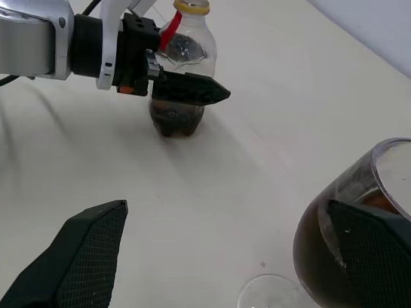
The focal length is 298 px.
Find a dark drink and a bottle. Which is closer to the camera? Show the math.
Dark drink: at (177, 121), depth ≈ 33.3 cm
Bottle: at (196, 54), depth ≈ 28.0 cm
Compare the depths: 28.0 < 33.3
Closer to the camera: bottle
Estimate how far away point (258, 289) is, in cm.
25.9
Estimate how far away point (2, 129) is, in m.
0.31
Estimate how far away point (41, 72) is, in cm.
24.3
